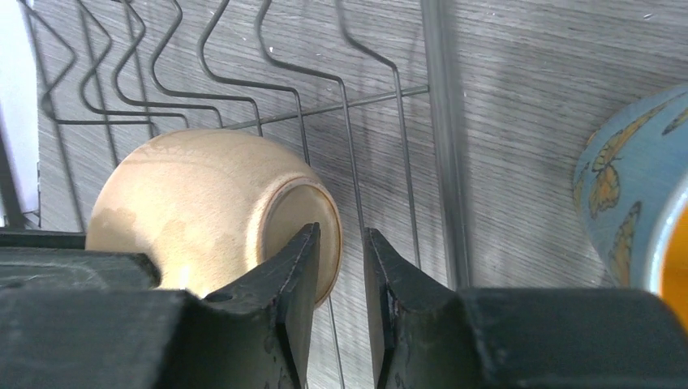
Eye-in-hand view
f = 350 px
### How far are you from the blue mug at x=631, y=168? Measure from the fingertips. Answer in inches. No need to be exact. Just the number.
4

